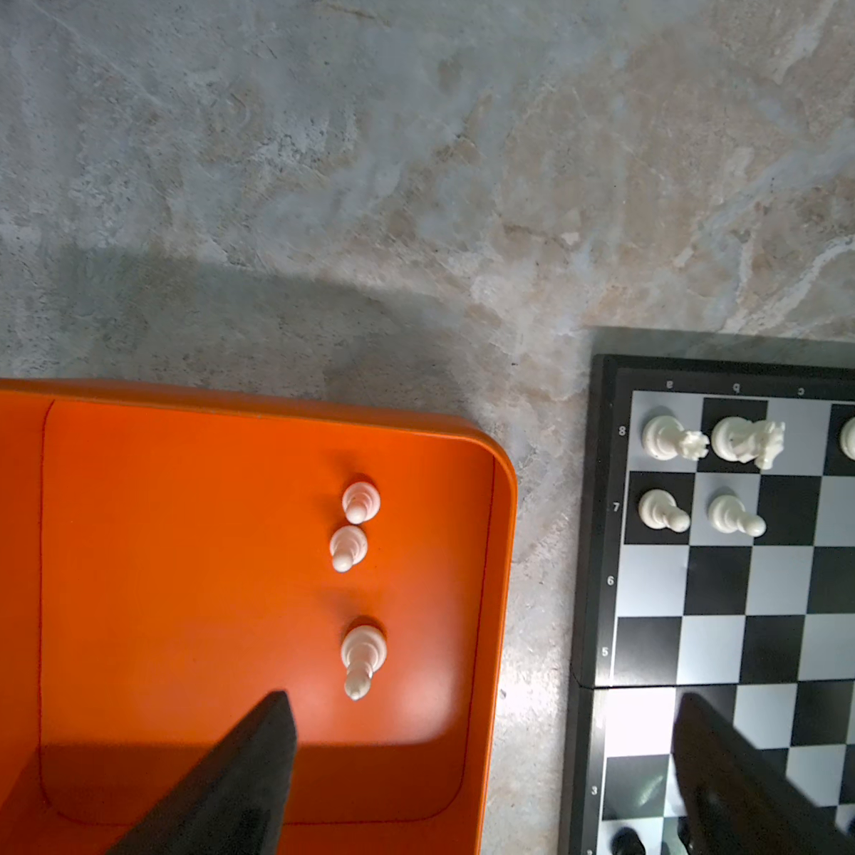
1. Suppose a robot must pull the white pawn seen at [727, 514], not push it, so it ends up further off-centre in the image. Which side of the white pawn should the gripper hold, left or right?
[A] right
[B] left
A
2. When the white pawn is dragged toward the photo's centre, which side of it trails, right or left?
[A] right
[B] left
A
